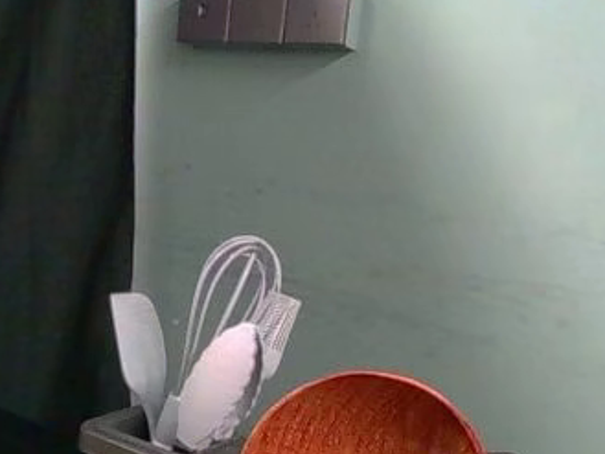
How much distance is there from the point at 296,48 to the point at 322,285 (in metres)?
0.314

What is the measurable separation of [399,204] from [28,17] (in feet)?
1.772

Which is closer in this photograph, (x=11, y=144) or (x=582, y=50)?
(x=582, y=50)

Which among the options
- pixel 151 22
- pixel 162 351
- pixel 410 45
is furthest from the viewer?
pixel 151 22

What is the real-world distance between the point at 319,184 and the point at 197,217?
203 millimetres

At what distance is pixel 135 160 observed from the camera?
1088 millimetres

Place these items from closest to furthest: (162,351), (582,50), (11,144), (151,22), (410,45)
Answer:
(162,351)
(582,50)
(410,45)
(11,144)
(151,22)

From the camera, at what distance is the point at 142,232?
1.098 m

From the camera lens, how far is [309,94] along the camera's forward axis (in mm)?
950

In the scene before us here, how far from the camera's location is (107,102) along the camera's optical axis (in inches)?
39.32

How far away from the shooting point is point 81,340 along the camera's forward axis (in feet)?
3.309

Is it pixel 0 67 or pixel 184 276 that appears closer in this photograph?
pixel 0 67

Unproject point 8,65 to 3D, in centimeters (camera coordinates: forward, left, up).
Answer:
(93.4, 38.1, 21.0)

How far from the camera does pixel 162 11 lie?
1035 millimetres

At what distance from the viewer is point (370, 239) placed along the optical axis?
3.010 feet

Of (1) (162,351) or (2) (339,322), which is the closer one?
(1) (162,351)

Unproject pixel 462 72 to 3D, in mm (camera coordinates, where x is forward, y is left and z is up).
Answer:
(854, -190, 183)

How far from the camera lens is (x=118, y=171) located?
100.1 cm

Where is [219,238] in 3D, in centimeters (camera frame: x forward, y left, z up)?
(102.9, 11.7, -1.5)

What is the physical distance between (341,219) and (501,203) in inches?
8.12

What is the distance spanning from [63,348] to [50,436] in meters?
0.252

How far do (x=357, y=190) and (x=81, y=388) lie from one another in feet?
1.543

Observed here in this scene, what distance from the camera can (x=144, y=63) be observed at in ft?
3.476
